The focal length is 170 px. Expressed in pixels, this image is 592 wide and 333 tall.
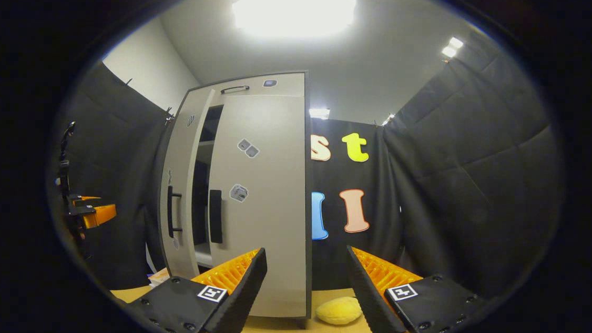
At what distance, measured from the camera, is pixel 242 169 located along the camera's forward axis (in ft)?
1.441

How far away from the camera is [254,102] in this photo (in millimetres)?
513

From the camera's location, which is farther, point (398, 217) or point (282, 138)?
point (398, 217)

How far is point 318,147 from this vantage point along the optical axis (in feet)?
3.726

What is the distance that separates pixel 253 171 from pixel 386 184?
94.4cm

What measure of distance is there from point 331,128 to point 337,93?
1.091 metres

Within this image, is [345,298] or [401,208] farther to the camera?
[401,208]

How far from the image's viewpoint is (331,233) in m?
0.906

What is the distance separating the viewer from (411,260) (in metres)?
0.677

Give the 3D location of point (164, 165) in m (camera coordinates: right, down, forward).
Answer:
(-0.460, -0.016, 0.454)

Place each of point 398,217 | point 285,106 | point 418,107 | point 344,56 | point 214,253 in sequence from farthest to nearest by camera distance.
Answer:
point 344,56 > point 398,217 > point 418,107 > point 285,106 > point 214,253

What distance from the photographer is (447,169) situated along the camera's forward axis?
56.2cm

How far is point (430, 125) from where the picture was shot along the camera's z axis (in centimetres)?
68.4

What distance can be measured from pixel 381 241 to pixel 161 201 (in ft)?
3.851

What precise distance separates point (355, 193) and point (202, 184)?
2.908 feet

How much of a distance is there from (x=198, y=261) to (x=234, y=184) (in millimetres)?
348

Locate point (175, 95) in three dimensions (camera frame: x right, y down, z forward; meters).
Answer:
(-1.441, -0.996, 1.451)

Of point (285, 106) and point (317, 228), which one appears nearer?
point (285, 106)

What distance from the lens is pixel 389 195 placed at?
99.2 centimetres

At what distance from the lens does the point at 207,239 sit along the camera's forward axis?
27.17 inches

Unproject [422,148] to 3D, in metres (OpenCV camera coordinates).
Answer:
(0.719, -0.137, 0.758)

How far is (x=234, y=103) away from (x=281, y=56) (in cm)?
156.6

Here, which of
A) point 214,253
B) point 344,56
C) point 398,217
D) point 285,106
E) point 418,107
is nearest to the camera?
point 214,253
